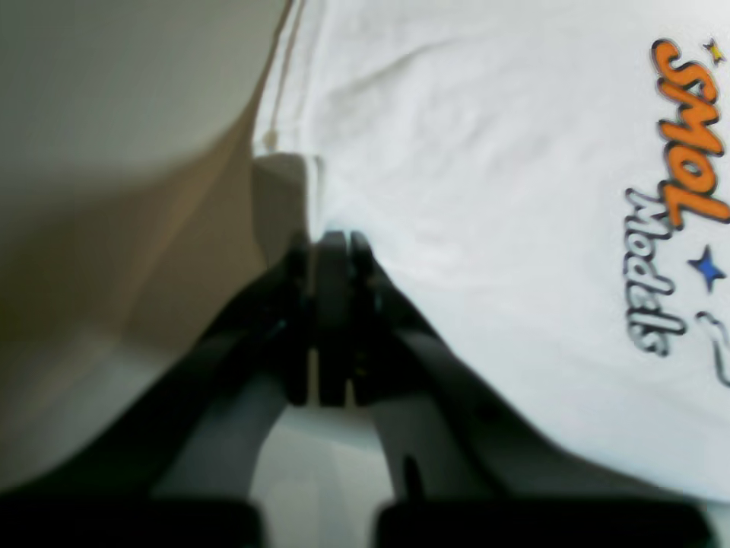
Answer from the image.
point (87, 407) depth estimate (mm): 154
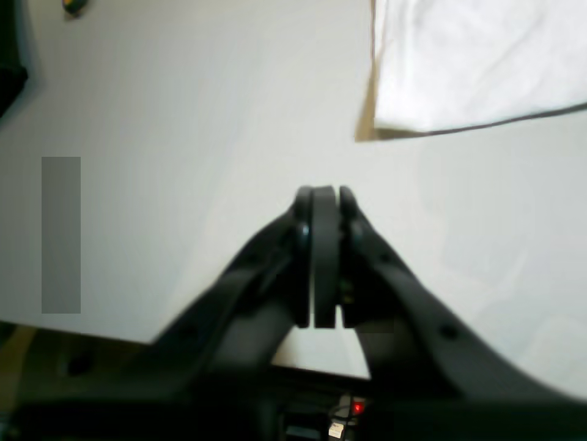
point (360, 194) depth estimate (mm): 168
